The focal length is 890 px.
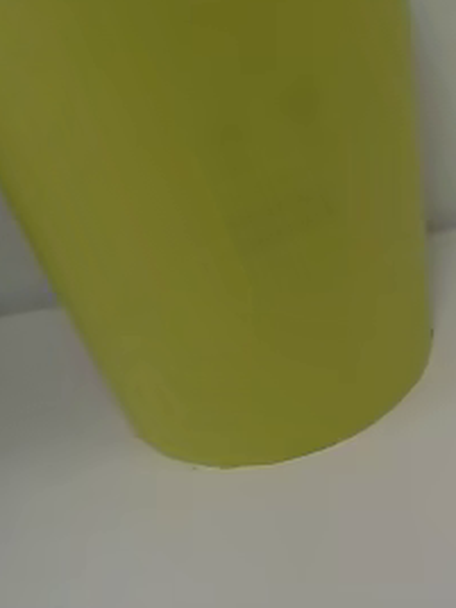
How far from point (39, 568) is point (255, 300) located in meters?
0.142

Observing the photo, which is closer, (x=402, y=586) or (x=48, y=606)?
(x=402, y=586)

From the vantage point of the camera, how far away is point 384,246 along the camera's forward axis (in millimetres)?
350

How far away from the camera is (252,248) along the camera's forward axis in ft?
1.049

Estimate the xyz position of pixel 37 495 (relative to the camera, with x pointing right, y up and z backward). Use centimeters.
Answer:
(-8.5, -8.6, -40.7)

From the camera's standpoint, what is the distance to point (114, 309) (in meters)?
0.349

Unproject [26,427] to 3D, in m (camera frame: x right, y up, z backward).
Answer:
(-0.100, -0.062, -0.455)

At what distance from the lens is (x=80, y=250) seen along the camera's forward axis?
1.100 ft

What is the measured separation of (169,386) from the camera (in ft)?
1.204

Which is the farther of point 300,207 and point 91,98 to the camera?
point 300,207

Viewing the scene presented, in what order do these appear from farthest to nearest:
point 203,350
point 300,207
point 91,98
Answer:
1. point 203,350
2. point 300,207
3. point 91,98

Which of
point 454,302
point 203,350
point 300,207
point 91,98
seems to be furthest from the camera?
point 454,302

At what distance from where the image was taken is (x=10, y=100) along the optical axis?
298mm

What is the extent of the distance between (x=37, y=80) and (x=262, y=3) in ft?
0.247

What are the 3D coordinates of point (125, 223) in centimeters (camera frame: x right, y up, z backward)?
(-3.5, 2.8, -31.5)

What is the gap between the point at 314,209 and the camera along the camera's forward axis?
1.045 feet

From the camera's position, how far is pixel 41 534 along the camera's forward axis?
15.11 inches

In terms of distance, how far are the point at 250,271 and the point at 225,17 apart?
9.4 cm

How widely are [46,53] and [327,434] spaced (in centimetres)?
19.3

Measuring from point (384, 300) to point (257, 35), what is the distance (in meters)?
0.131

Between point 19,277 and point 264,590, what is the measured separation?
0.299 meters

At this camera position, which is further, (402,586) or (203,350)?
(203,350)

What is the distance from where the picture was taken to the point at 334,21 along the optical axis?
287 mm
